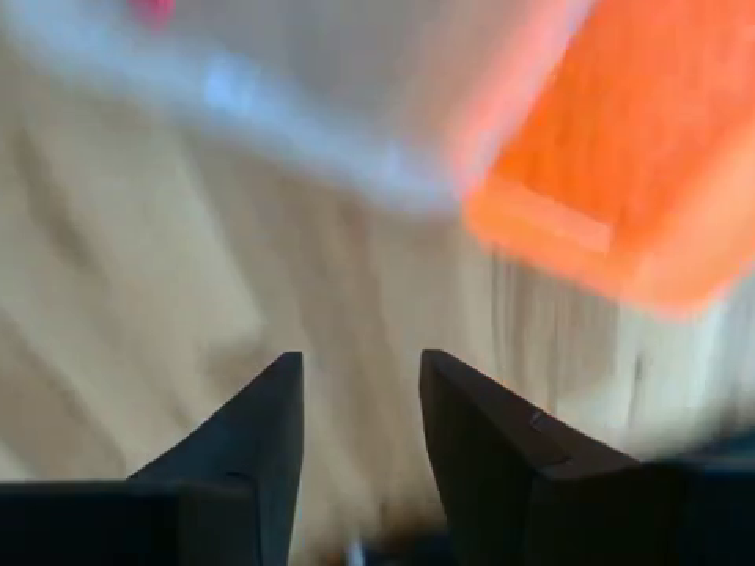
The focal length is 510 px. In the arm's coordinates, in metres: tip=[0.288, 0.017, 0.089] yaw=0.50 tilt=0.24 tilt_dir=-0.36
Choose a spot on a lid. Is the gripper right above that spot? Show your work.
Lid: pixel (664, 142)
Spot straight below the gripper: (298, 199)
Gap right in the image: about 0.149 m
Gap up in the image: about 0.017 m
Image right, in the arm's axes = (cos(yaw), sin(yaw)) = (cos(0.50), sin(0.50)) = (0.878, 0.479)
Image up, in the arm's axes = (-sin(yaw), cos(yaw)) = (-0.479, 0.878)
Move = gap right * image right + gap up * image up = 0.149 * (0.878, 0.479) + 0.017 * (-0.479, 0.878) = (0.123, 0.086) m
Target = tip + move = (0.288, 0.017) + (0.123, 0.086) = (0.411, 0.103) m
Length of the move = sqrt(0.123^2 + 0.086^2) = 0.150 m
Lined up (within 0.02 m)? 0.150 >= 0.02, so no
